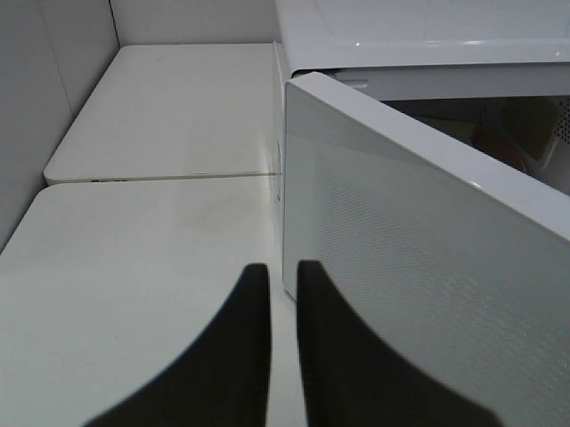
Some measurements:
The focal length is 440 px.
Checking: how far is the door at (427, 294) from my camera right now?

27.4 centimeters from the camera.

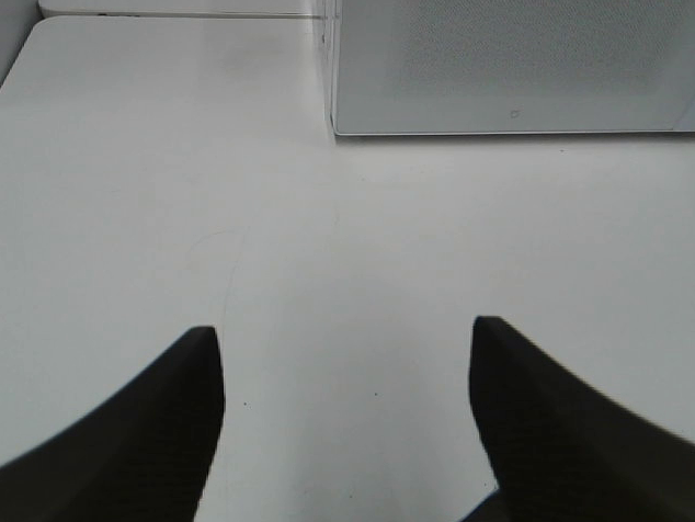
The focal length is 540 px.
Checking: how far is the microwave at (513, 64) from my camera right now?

44.3 centimeters from the camera.

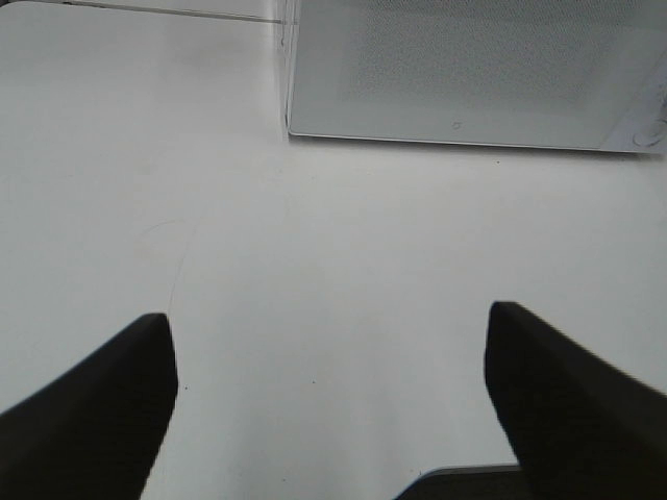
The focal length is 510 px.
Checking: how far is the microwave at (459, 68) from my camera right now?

47.3 centimeters from the camera.

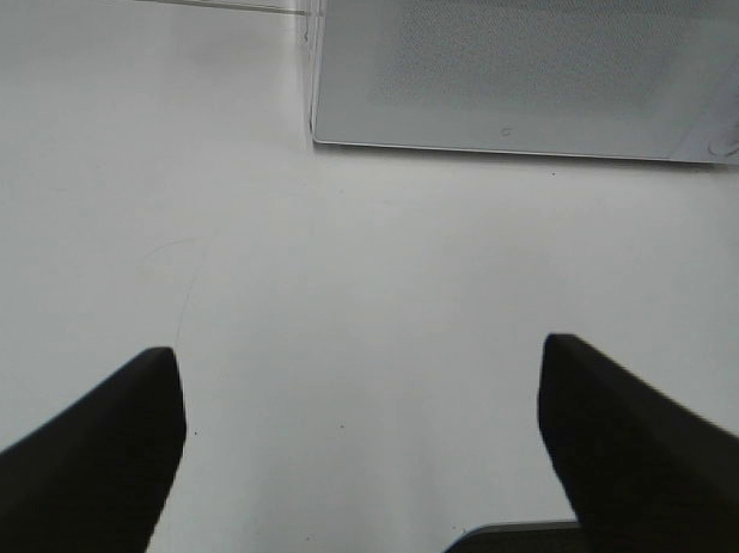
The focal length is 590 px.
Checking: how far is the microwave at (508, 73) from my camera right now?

47.2 centimeters from the camera.

